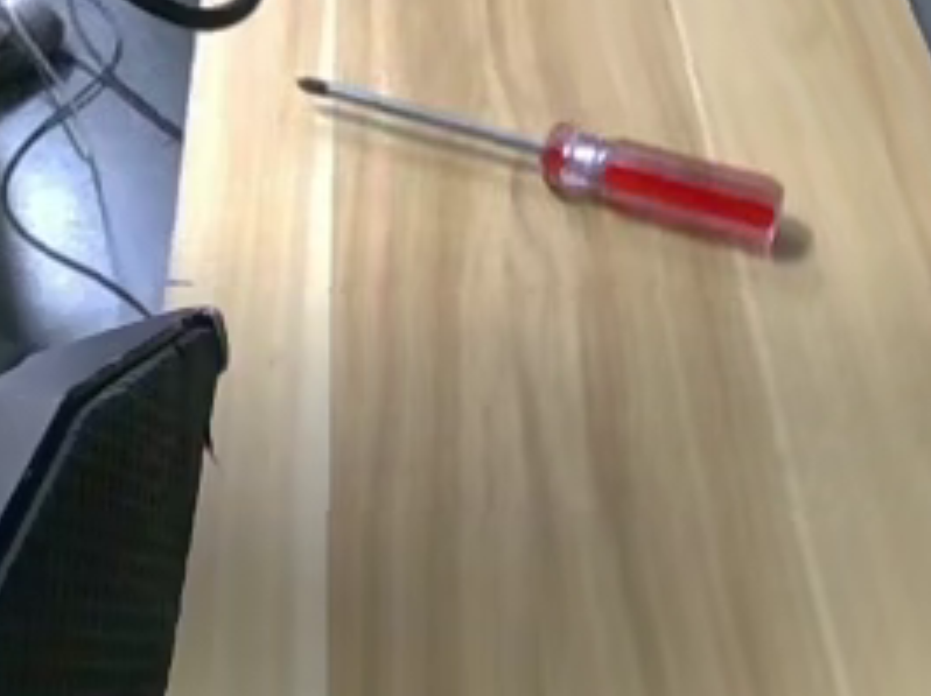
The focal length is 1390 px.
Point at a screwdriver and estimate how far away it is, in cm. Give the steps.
Location: (663, 187)
Edges: (299, 81), (783, 221)
Apparent size = √((783 − 299)² + (221 − 81)²) = 504 px
Real size ≈ 18.4 cm
Depth = focal length × real size / apparent size = 1390 × 18.4 / 504 = 50.7 cm
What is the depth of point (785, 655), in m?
0.374
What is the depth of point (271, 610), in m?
0.377
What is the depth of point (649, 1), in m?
0.568
